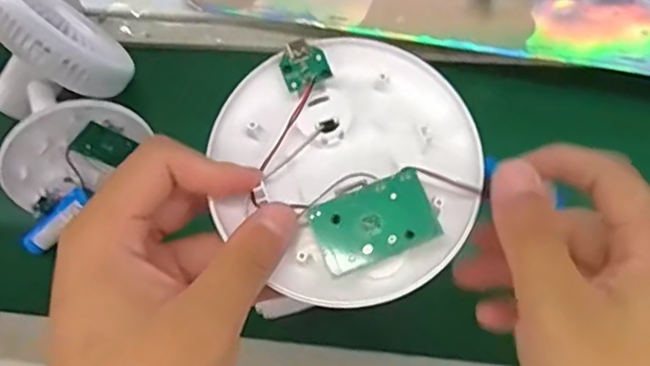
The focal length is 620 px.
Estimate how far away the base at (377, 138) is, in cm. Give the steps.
Endpoints: (344, 37), (344, 309)
Physical size ≈ 11.0 cm
Apparent size = 309 - 37 = 272 px
Distance from the camera = focal length * physical size / apparent size = 620 * 11.0 / 272 = 25.1 cm
